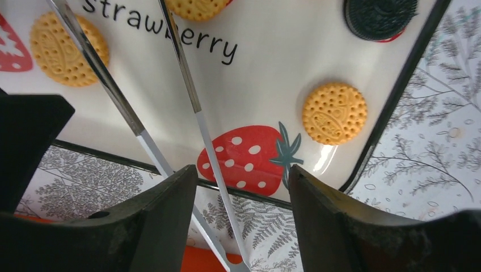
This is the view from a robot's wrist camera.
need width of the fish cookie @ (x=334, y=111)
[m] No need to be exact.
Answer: 0.05 m
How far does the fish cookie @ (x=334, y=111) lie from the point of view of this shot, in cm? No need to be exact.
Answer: 18 cm
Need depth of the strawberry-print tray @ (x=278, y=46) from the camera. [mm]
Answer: 176 mm
